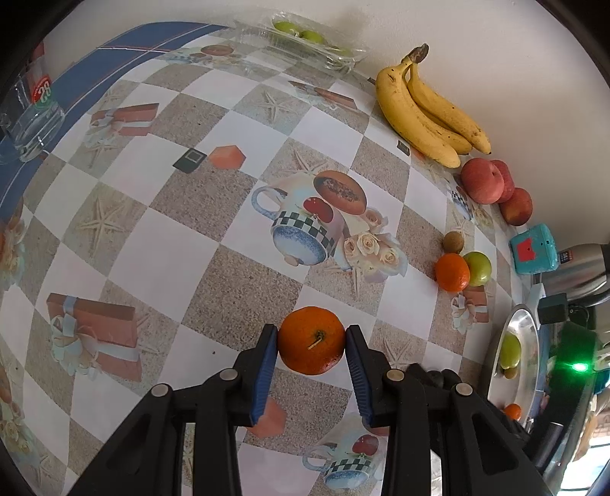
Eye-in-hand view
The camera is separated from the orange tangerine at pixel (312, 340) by 108 millimeters.
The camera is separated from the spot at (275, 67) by 225 millimeters.
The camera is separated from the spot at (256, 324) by 149 millimeters.
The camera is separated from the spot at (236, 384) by 72 millimeters.
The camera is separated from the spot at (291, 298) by 161 millimeters.
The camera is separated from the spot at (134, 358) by 113 millimeters.
